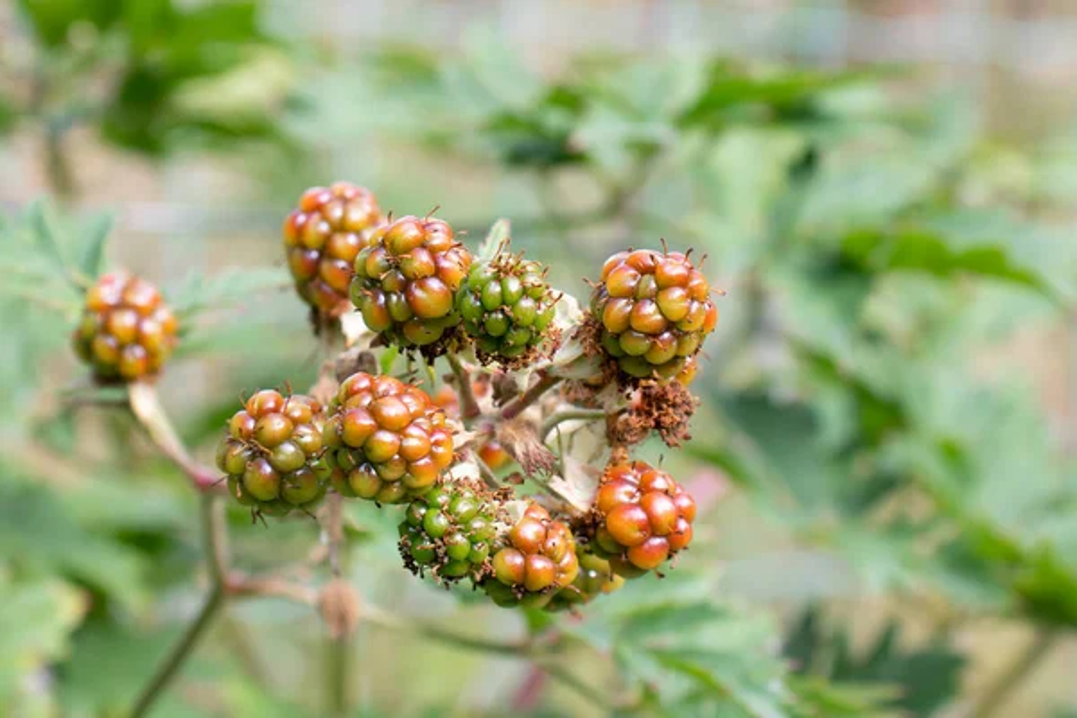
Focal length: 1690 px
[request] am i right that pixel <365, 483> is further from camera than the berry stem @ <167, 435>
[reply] No
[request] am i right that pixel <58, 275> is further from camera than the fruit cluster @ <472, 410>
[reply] Yes
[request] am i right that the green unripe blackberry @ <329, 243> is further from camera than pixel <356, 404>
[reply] Yes
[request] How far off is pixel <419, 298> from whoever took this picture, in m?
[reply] I'd estimate 0.205m.
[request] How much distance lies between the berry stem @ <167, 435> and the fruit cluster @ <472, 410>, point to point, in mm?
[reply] ~60mm
